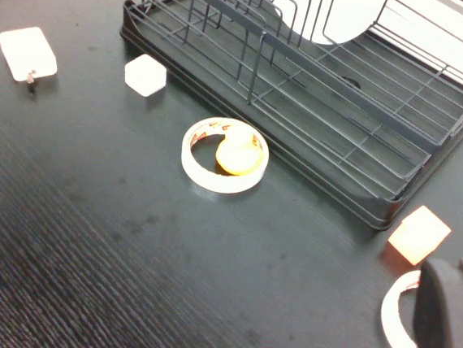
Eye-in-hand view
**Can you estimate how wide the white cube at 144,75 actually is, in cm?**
4.7 cm.

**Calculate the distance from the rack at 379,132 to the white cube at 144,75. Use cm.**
29.8 cm.

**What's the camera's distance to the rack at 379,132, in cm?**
63.0 cm.

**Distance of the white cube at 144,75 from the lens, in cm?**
57.0 cm.

